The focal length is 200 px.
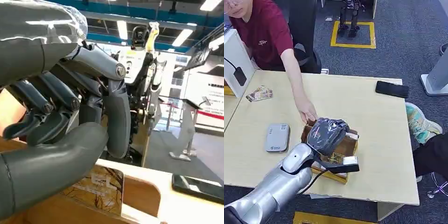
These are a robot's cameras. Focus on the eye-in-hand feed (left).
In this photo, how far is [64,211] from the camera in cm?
12.3

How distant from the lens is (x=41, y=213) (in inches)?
5.00

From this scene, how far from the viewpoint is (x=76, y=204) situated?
0.120 m

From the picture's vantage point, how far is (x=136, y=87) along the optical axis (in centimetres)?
196.2

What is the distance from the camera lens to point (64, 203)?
4.81 inches

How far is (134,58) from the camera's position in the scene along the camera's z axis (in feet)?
5.925

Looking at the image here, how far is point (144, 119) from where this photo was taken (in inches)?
83.76
